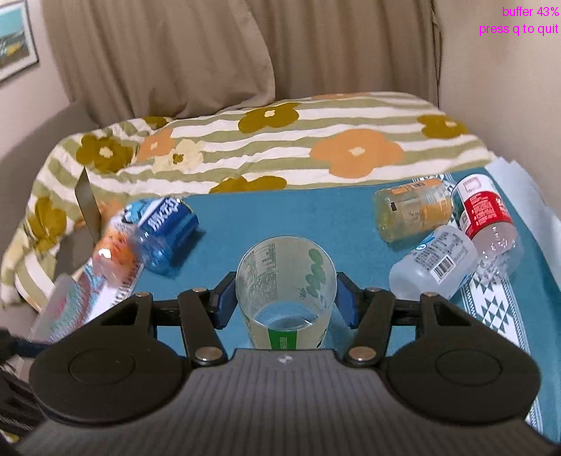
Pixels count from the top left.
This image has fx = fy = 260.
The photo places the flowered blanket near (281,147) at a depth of 85 centimetres.
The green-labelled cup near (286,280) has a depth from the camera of 16 centimetres.
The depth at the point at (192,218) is 32 centimetres.
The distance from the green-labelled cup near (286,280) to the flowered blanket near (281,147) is 74 centimetres.
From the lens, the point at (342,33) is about 104 centimetres away.
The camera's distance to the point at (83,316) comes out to 26 centimetres.
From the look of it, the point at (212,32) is 100 centimetres from the camera.
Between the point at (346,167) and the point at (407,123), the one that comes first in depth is the point at (346,167).
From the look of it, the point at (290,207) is 35 centimetres from the camera.
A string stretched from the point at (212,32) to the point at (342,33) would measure 64 centimetres.
